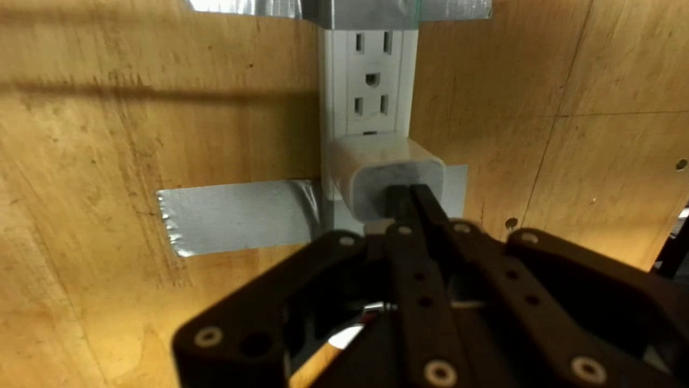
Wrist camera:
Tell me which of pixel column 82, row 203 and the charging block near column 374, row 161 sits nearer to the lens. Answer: charging block near column 374, row 161
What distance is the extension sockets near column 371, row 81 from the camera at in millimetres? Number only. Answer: 191
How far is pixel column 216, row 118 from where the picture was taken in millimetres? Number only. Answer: 208
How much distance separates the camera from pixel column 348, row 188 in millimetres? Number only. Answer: 168
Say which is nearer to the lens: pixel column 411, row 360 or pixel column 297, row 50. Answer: pixel column 411, row 360
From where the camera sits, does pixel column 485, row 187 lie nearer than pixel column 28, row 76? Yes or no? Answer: No
